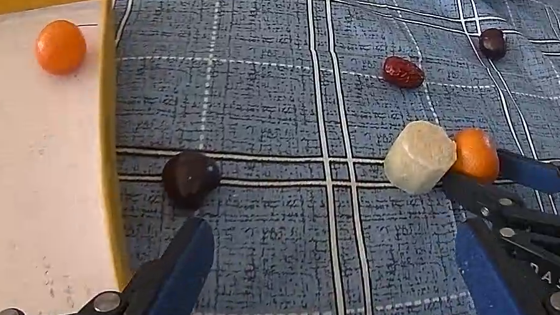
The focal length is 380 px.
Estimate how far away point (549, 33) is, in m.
0.39
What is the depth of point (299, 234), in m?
0.19
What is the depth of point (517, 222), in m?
0.17
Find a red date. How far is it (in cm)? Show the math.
Position in the image: (401, 72)
Opposite edges: (383, 63), (422, 82)
Size in pixels = sqrt((422 - 383)**2 + (82 - 63)**2) = 43 px
Actual size ~ 3.1 cm
Depth = focal length * actual size / size in pixels = 380 * 3.1 / 43 = 27.4 cm
